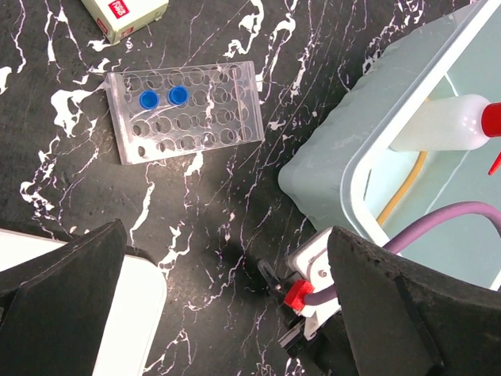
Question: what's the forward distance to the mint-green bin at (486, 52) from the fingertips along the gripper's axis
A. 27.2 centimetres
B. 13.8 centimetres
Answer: A

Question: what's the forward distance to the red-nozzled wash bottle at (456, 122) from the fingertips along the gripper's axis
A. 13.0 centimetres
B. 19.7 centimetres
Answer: B

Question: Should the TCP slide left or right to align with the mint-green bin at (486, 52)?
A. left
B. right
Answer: B

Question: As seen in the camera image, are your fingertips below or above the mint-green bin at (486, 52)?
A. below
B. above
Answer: A

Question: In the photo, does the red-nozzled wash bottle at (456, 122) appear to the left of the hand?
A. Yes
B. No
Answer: B

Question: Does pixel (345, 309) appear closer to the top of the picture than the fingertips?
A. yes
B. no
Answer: B

